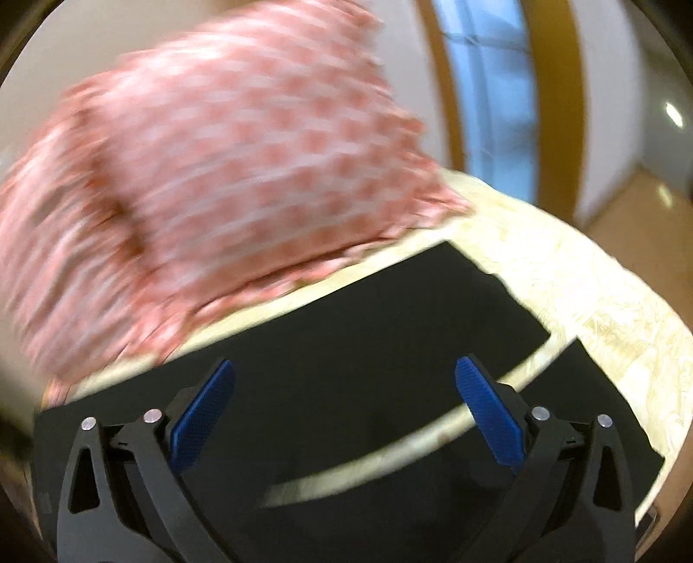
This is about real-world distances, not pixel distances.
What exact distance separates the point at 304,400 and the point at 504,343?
0.577 ft

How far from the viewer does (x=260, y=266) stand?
0.312 metres

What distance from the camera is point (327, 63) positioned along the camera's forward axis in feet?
0.757

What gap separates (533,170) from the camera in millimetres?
1123

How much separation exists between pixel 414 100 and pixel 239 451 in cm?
61.9

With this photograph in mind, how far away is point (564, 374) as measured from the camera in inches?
5.89

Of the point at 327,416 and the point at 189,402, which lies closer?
the point at 189,402

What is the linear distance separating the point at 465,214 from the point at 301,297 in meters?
0.242

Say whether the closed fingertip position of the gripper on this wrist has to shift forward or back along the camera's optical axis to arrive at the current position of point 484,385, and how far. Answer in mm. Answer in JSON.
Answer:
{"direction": "back", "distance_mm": 44}

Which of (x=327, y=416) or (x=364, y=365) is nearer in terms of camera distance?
(x=327, y=416)

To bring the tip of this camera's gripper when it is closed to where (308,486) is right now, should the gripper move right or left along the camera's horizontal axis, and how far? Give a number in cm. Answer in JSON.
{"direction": "left", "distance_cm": 2.8}

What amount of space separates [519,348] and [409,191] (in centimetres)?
24.3

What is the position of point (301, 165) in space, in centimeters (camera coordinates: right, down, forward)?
(-4.7, -12.6, 26.5)

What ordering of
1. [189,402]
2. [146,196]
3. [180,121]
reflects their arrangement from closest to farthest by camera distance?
[189,402] < [180,121] < [146,196]

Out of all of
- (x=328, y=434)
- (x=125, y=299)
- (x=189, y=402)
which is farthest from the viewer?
(x=125, y=299)

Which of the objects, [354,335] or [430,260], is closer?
[354,335]

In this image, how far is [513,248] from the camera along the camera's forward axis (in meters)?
0.264

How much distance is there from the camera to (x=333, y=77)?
0.239 metres

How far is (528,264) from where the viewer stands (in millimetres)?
242

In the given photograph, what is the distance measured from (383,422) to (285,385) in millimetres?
95

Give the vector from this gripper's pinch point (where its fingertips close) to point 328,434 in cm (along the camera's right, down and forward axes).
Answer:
(-1.4, 8.0, 5.2)

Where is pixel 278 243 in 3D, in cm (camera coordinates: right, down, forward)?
(-7.7, -4.5, 30.0)

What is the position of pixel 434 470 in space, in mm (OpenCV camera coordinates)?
(60, 127, 140)

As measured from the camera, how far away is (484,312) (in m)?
0.219

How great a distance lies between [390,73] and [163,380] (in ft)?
2.022

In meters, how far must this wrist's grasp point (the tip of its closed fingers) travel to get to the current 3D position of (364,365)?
0.097

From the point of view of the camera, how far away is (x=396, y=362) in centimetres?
21.2
